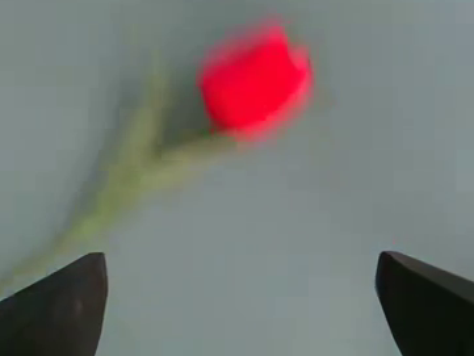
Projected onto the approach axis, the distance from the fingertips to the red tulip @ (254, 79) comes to 8.0 centimetres.
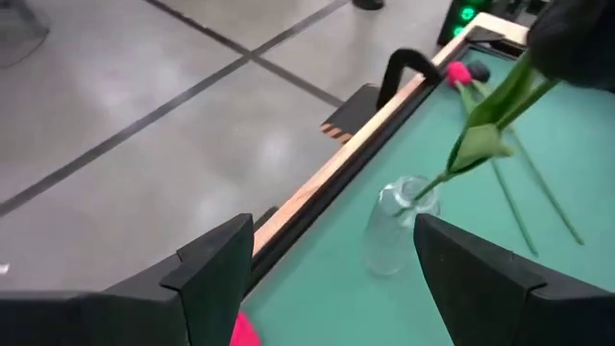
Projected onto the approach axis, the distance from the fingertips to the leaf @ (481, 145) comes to 4.8 centimetres.
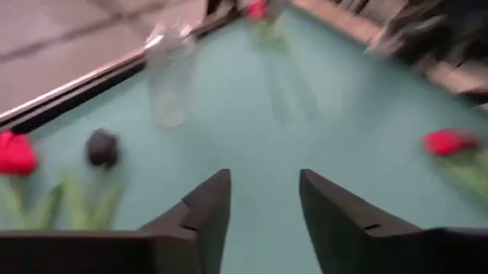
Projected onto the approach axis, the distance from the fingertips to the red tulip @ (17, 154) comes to 13.6 centimetres.
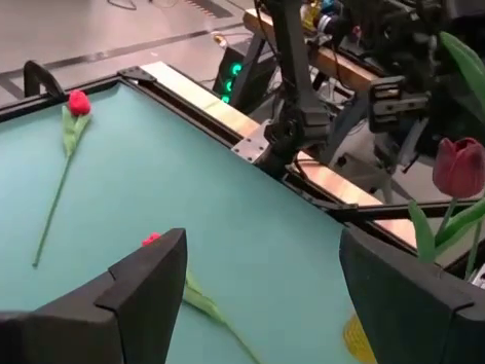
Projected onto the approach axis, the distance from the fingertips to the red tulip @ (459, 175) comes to 14.4 centimetres.
